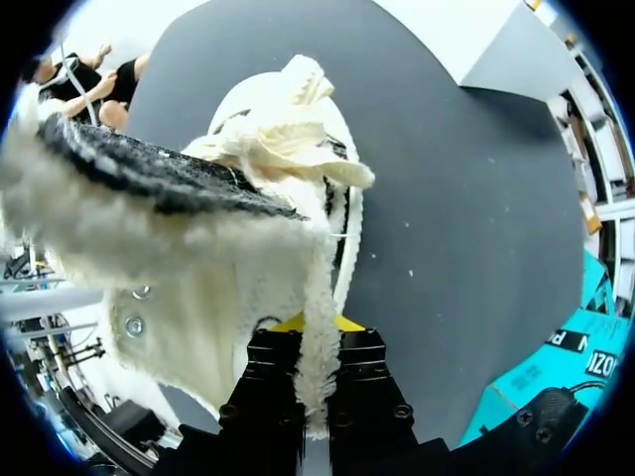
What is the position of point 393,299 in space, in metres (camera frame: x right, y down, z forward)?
(0.053, 0.045, 0.136)

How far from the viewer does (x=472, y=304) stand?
5.19 inches

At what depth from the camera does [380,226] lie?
0.14 m

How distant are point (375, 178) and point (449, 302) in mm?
111

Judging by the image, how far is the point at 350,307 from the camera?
137mm

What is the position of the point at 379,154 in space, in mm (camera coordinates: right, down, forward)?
(45, -59, 141)

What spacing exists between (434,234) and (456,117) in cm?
11.6

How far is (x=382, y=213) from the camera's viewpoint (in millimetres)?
139

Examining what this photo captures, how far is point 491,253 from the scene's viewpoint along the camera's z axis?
133 mm

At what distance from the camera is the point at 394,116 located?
142 mm

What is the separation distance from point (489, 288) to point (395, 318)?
0.305ft

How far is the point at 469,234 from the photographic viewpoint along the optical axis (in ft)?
0.44

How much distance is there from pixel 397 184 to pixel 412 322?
0.10 metres

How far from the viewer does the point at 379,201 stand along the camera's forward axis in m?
0.14

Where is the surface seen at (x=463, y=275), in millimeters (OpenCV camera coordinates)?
(114, 31, 134)

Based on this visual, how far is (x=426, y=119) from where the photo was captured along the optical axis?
14.1 cm

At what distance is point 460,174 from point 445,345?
5.54 inches

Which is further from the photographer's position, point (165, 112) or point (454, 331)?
point (165, 112)

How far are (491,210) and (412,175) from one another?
84 mm
